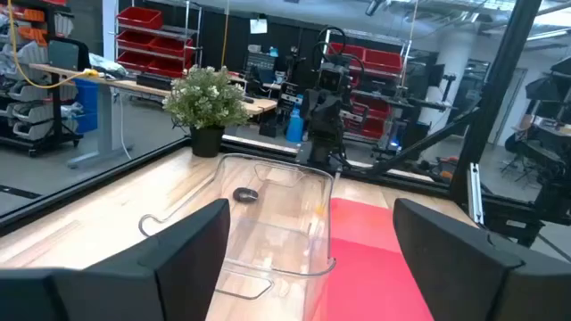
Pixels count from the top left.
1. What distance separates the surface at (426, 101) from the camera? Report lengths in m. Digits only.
3.5
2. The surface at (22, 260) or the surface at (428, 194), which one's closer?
surface at (22, 260)
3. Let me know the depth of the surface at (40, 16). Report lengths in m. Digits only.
2.4
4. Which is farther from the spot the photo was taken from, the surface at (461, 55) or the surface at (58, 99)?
surface at (461, 55)
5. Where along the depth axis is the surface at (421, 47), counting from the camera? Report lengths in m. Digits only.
3.8
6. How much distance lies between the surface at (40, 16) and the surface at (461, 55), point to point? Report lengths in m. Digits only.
4.6
